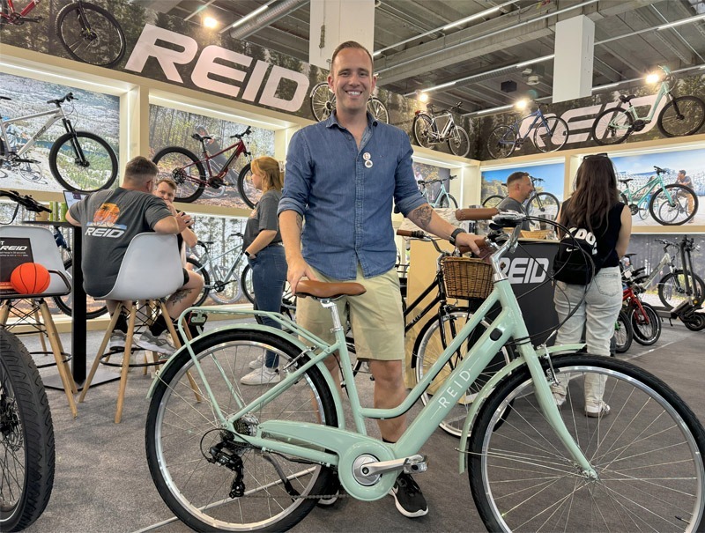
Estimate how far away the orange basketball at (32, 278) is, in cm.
224.4
